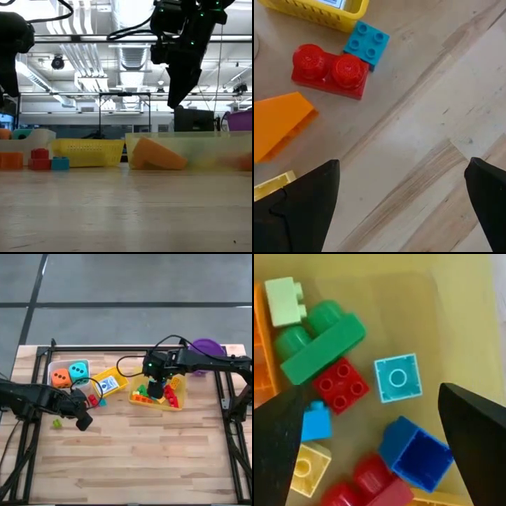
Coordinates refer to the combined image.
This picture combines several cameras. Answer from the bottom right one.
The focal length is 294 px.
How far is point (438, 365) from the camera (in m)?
0.25
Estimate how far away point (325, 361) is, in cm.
20.1
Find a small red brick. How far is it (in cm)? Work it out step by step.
Pixel: (340, 383)
Edges: (324, 398), (357, 373)
Span in pixels = sqrt((357 - 324)^2 + (398 - 373)^2) = 41 px
Physical span ≈ 3.1 cm
Distance = focal length * physical span / span in pixels = 294 * 3.1 / 41 = 22.2 cm
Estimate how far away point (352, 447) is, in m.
0.23
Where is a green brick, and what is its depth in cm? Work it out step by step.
Pixel: (322, 345)
Edges: (288, 379), (361, 321)
Span in pixels = sqrt((361 - 288)^2 + (379 - 321)^2) = 93 px
Physical span ≈ 6.4 cm
Distance = focal length * physical span / span in pixels = 294 * 6.4 / 93 = 20.2 cm
